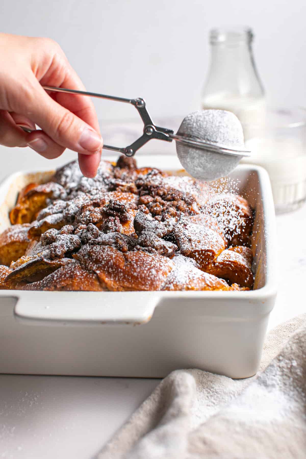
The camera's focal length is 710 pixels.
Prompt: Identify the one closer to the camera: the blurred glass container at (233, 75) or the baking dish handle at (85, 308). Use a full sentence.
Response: The blurred glass container at (233, 75) and the baking dish handle at (85, 308) differ in depth, and the closer of them is the baking dish handle.

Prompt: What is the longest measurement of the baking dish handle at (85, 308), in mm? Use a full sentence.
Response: The longest visible dimension of the baking dish handle at (85, 308) is 105mm.

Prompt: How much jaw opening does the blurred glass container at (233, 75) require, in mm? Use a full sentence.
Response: Edge to edge, the blurred glass container at (233, 75) spans 70mm.

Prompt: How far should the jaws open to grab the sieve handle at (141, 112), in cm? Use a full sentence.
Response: The sieve handle at (141, 112) is roughly 5.0cm across.

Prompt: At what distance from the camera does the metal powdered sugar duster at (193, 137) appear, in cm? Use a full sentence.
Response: The z-distance from the camera to the metal powdered sugar duster at (193, 137) is 59.2cm.

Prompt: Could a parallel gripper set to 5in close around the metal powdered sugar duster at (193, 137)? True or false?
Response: true

